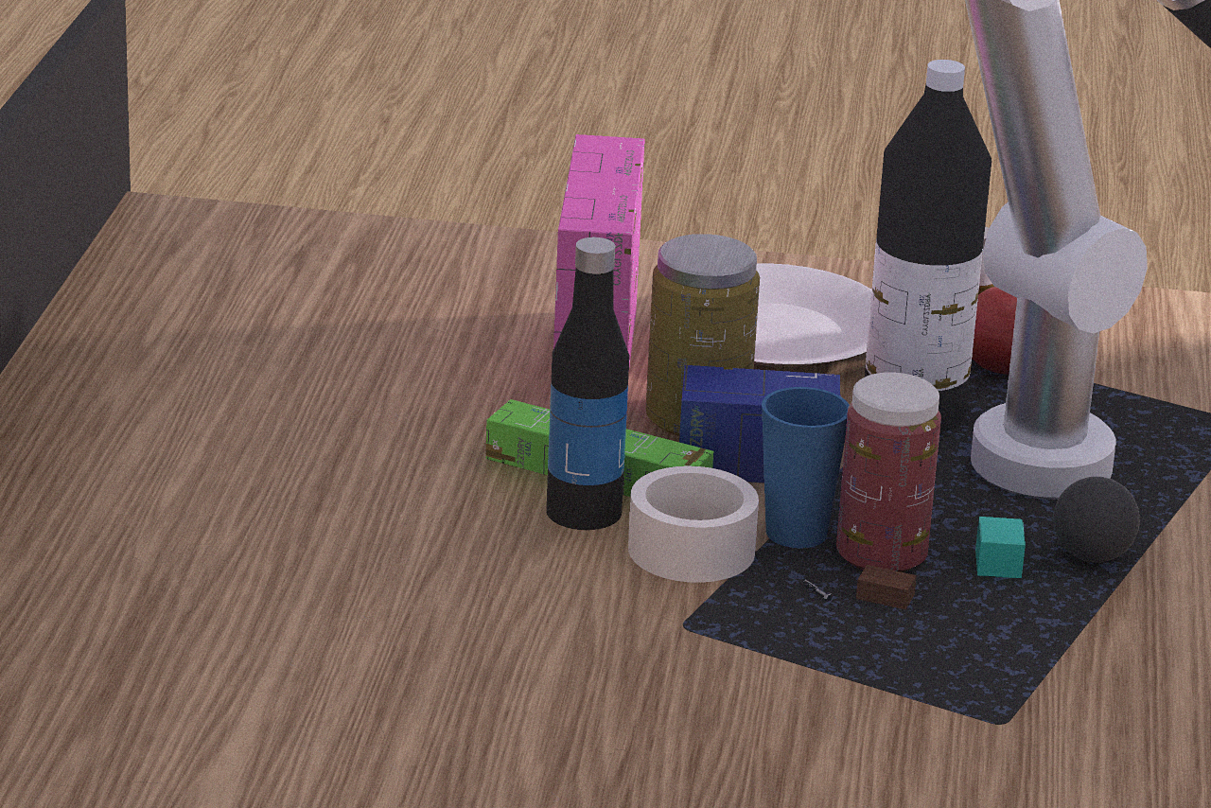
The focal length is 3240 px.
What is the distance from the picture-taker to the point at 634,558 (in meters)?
2.496

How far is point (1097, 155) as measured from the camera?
551.9cm

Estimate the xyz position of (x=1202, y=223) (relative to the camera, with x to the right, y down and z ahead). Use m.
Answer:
(0.972, -0.293, 5.276)

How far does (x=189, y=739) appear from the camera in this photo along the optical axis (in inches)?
88.62

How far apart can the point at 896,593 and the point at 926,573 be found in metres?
0.061

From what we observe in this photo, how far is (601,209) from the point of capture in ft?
8.773

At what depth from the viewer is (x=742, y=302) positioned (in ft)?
8.645

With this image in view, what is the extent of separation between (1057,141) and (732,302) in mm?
313

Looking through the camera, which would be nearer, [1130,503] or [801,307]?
[1130,503]

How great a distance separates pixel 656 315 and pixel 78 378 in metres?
0.496

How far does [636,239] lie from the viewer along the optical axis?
2.758 metres

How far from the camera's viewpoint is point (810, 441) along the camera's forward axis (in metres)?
2.475

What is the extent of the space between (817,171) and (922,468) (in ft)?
9.783

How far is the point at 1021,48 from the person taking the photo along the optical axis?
7.908 ft

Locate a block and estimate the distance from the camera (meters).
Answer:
(886, 587), 2.447 meters

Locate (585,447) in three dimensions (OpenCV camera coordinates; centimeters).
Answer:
(-1.6, 3.3, 250.6)

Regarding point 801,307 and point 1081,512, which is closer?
point 1081,512

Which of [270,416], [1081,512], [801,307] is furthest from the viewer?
[801,307]

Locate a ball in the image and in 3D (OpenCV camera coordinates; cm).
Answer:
(1096, 519), at (37.6, 8.9, 248.6)
